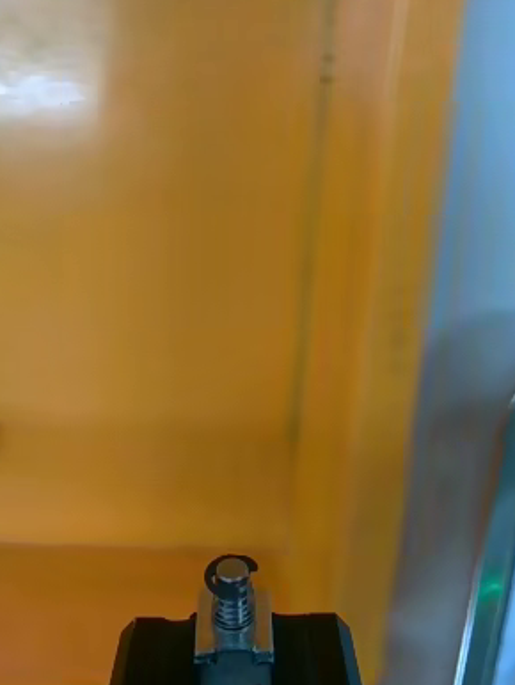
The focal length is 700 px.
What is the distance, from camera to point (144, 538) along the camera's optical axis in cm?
26.7

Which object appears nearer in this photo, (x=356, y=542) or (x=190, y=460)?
(x=356, y=542)

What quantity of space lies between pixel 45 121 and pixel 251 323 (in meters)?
0.094

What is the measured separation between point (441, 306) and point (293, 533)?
0.100m

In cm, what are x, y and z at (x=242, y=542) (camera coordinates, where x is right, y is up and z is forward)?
(-0.6, -7.6, 26.9)

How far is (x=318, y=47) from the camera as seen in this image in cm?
21.3

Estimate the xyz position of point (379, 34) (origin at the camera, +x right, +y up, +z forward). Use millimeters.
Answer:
(29, 74, 164)

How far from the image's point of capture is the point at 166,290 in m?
0.237

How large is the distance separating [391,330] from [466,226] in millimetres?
81

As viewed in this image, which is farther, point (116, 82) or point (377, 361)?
point (116, 82)

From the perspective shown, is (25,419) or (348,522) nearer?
(348,522)

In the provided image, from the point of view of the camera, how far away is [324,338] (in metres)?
0.226

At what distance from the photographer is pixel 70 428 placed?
251 millimetres

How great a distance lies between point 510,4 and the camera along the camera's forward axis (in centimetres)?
21.5

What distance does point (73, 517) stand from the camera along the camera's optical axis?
0.863 feet

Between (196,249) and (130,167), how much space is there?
0.112 feet

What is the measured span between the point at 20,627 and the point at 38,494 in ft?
0.155

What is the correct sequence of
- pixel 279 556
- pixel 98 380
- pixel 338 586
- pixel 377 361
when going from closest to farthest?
pixel 377 361
pixel 338 586
pixel 98 380
pixel 279 556

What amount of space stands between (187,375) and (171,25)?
0.378 ft

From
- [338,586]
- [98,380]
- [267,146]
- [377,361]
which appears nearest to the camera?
[377,361]

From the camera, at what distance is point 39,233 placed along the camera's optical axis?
228 millimetres

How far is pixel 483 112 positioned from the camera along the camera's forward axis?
225 mm

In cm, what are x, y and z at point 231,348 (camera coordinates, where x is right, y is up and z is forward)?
(-0.9, -0.2, 24.4)
